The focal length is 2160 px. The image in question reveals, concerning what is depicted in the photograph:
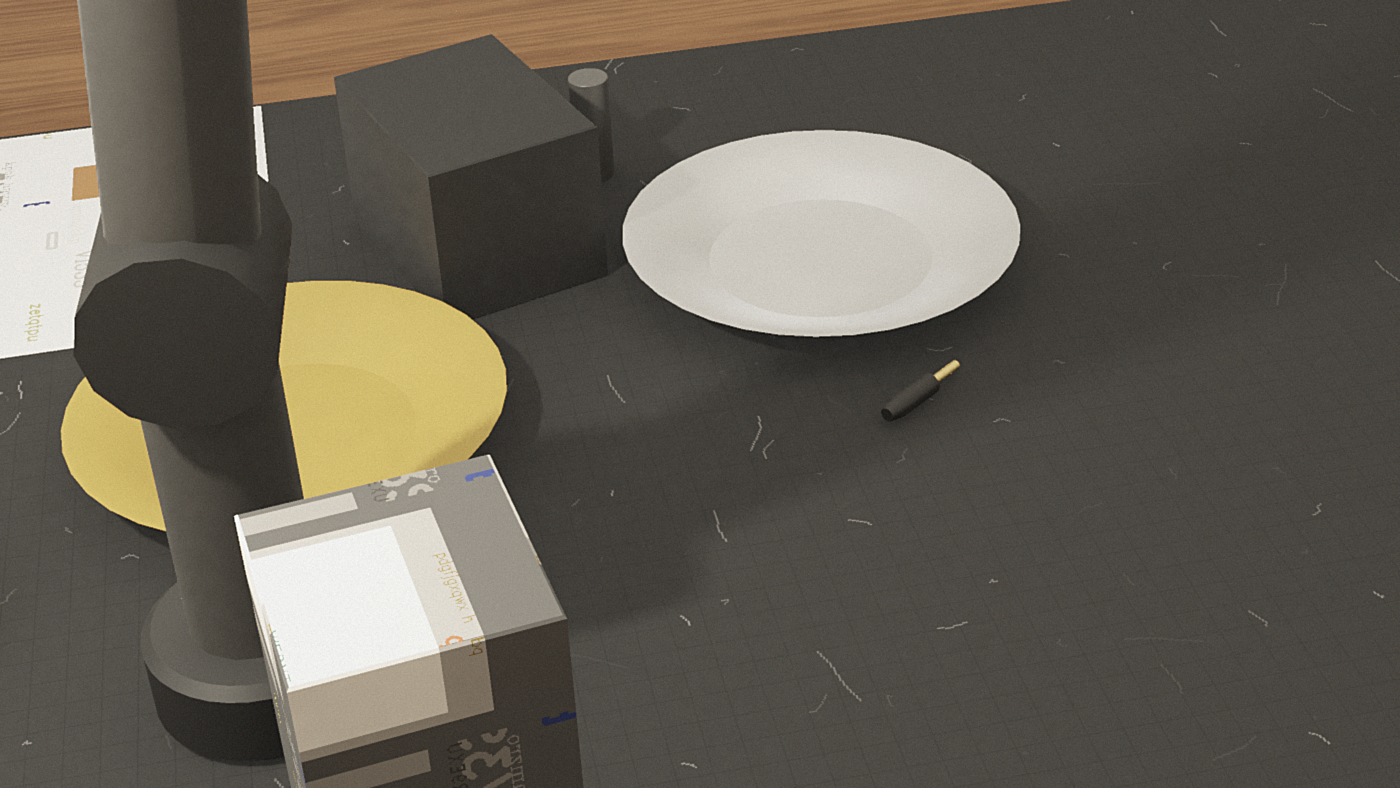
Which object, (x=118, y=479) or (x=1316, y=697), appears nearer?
(x=1316, y=697)

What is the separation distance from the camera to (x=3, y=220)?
105.5 centimetres

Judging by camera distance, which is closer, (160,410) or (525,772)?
(525,772)

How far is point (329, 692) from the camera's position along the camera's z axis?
519 millimetres

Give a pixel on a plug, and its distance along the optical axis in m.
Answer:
(916, 393), 0.894 m

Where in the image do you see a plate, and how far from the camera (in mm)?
(821, 233), 1009 mm

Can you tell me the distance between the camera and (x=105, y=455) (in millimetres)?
869

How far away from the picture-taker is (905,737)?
0.743 metres

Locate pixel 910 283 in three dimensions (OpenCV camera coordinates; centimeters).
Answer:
(9.4, -5.0, 97.1)

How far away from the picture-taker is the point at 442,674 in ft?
1.733

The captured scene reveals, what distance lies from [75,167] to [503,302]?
271 millimetres

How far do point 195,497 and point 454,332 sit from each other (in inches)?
9.59

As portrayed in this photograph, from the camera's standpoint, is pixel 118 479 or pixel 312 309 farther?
pixel 312 309

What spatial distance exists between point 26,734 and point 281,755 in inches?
3.77

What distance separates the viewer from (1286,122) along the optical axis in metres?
1.087

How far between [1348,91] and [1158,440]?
32.8 cm

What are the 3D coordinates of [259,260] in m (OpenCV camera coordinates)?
(-0.134, -0.041, 0.658)

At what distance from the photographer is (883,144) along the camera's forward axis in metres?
1.046

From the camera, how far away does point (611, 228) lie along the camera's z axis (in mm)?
1028
